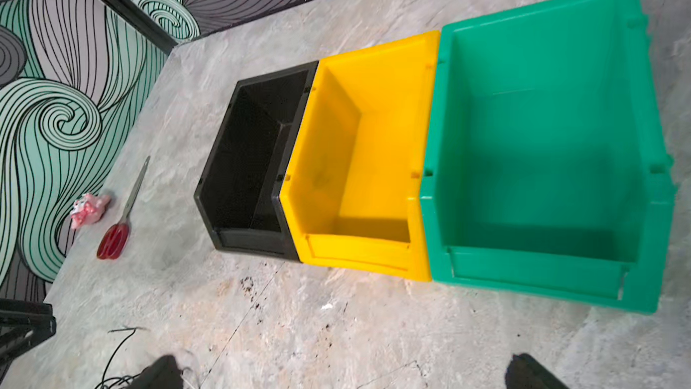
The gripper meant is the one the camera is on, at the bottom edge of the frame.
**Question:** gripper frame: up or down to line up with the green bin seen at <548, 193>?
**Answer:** You'd move down.

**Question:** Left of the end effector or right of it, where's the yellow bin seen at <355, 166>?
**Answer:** I'm going with right.

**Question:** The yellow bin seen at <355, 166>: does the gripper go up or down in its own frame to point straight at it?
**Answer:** The gripper should go down.

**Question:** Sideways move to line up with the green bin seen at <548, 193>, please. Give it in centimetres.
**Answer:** From here, 15.7 cm right.

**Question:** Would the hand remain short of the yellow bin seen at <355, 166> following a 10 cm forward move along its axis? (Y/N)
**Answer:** Y

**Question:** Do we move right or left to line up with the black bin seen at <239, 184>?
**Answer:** That's left.

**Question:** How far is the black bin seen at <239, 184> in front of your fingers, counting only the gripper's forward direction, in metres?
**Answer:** Around 0.285 m forward.

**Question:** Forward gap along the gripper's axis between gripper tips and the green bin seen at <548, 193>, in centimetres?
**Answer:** The green bin seen at <548, 193>: 15.8 cm.

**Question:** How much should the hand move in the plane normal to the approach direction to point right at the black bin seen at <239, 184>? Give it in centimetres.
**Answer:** Shift 11.3 cm left and 9.1 cm down.

